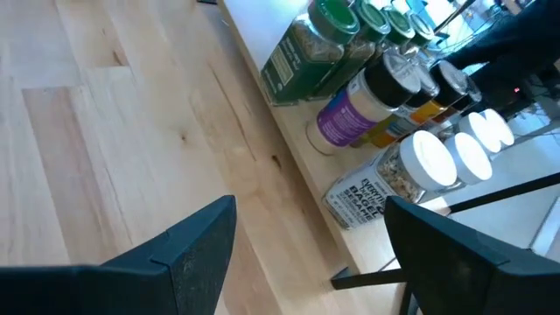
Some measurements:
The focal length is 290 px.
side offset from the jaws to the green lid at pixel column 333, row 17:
2.8 cm right
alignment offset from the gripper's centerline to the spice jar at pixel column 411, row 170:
7.9 cm right, 2.3 cm down
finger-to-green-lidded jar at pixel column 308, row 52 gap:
17.2 cm
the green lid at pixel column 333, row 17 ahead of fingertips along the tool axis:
15.6 cm
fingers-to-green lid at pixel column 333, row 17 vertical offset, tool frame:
8.2 cm up
